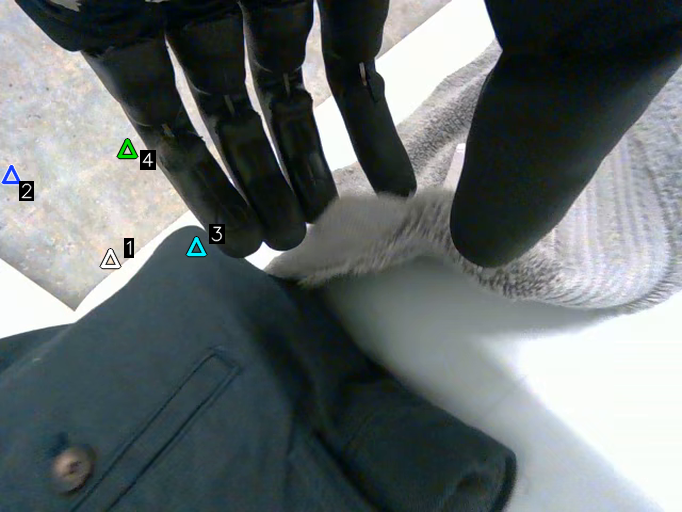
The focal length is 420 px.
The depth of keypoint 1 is 60.8 centimeters.
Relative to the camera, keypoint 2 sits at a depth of 51.6 centimeters.
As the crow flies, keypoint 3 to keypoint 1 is 46.9 centimeters.
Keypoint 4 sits 55.2 centimeters from the camera.
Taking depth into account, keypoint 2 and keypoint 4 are 13.8 centimeters apart.
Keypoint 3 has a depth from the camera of 21.9 centimeters.
